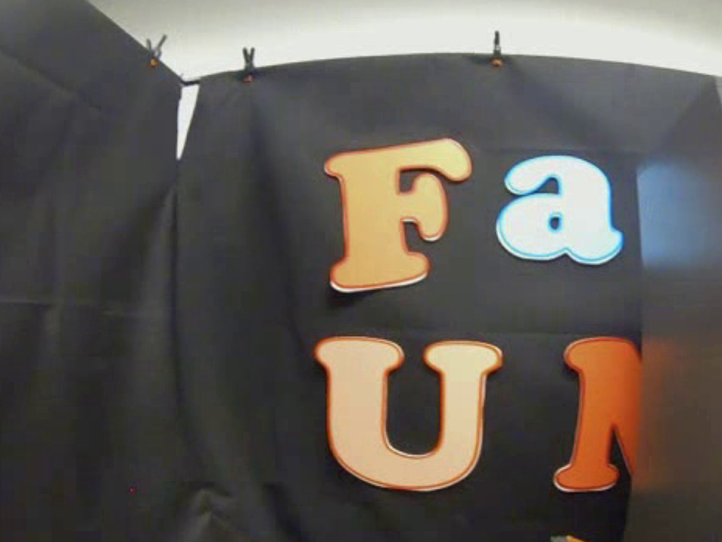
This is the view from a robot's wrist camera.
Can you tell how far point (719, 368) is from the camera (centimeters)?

The depth is 39.7 cm.

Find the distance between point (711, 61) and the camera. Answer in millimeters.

1164 mm.

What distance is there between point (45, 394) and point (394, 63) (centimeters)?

Roughly 101.9 cm.

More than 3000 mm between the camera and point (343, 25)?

no

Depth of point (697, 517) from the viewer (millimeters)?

377 mm from the camera.

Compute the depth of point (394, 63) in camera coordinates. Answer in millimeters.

1067 mm from the camera.

